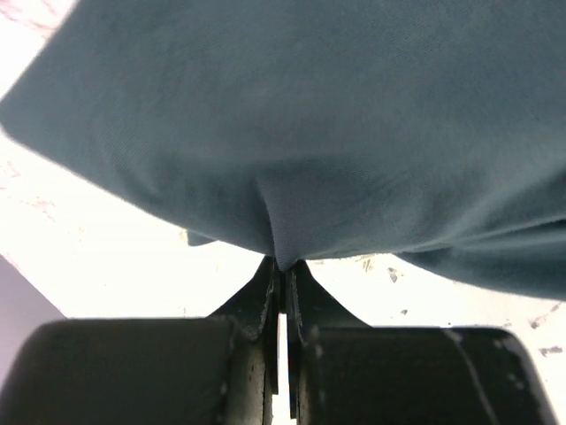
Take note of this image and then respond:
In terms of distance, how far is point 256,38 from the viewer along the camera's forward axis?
0.456 feet

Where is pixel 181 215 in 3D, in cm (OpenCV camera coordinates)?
(-4.9, 0.1, 16.0)

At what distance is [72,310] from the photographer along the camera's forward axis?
352 mm

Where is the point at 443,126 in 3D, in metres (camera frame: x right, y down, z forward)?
(0.058, -0.033, 0.129)

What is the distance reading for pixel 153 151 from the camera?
0.150 metres

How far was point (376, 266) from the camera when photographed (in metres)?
0.206

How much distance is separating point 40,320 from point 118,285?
0.565ft

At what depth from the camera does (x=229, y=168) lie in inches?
5.87

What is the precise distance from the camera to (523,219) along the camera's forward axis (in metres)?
0.142

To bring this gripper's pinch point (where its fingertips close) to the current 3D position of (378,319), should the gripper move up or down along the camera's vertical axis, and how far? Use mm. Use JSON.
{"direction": "down", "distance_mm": 52}

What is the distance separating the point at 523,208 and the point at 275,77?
4.48 inches

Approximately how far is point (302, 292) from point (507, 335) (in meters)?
0.065

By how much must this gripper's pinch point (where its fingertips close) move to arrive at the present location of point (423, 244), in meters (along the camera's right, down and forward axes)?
(0.061, -0.005, 0.003)

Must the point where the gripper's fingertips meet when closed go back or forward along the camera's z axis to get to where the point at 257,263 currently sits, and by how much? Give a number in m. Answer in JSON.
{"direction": "forward", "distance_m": 0.084}

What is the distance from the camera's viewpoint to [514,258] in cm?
16.0

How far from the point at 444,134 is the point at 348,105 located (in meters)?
0.038

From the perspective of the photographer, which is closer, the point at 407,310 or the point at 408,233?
the point at 408,233

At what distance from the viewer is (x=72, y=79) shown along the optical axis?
14.8 centimetres

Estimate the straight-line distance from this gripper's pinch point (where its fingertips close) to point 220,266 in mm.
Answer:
110

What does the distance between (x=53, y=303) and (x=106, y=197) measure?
0.640 feet

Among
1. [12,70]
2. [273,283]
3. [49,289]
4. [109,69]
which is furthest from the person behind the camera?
[49,289]

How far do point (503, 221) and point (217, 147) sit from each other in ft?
0.408

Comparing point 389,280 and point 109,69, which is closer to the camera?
point 109,69

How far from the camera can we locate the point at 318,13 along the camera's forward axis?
0.130m

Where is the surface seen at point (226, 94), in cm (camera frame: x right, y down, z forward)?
(-2.6, -5.1, 14.6)

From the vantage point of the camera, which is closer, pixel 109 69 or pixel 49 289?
pixel 109 69

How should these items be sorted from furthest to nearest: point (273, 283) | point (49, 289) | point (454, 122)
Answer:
point (49, 289) → point (454, 122) → point (273, 283)
